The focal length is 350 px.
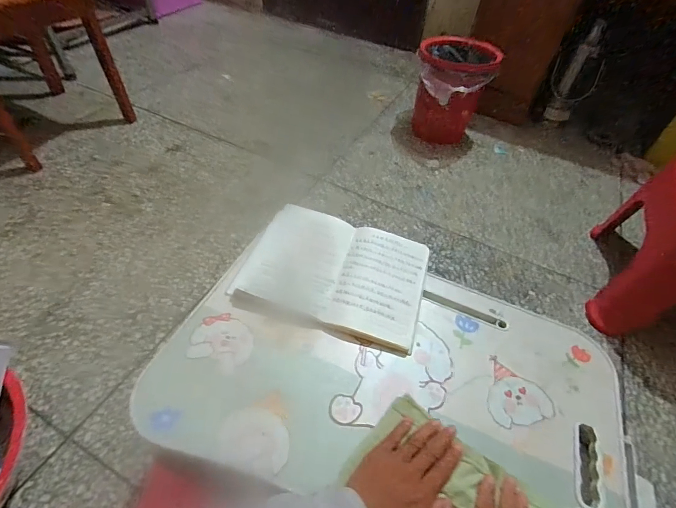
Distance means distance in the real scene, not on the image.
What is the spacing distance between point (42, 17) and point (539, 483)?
1753mm

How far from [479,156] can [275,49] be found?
1.086 meters

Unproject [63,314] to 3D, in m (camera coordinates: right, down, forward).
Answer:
(-0.586, 0.129, 0.754)

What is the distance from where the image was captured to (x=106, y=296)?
0.797 meters

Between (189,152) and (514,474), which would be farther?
(189,152)

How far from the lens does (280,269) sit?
22.23 inches

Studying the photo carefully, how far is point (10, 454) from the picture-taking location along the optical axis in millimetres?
495

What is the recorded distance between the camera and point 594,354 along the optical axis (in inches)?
20.45

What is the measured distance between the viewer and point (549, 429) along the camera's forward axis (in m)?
0.455

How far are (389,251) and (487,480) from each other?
1.112ft

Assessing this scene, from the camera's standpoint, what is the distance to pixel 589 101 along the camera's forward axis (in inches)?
47.24

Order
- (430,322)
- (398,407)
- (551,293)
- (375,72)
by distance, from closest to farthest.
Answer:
(398,407) < (430,322) < (551,293) < (375,72)

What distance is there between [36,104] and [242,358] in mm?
1369

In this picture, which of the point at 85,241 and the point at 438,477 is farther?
the point at 85,241

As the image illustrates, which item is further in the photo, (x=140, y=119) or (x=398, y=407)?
(x=140, y=119)

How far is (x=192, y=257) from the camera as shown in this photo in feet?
2.844

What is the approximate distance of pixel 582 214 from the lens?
105.4 centimetres

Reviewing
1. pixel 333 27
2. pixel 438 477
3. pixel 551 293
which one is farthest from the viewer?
pixel 333 27

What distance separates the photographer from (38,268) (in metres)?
0.811

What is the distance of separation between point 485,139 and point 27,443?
1.426m

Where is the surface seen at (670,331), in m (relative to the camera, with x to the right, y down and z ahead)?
(0.705, 0.163, 0.750)

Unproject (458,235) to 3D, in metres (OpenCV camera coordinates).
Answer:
(0.334, -0.051, 0.977)

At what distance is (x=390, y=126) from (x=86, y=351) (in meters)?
1.125
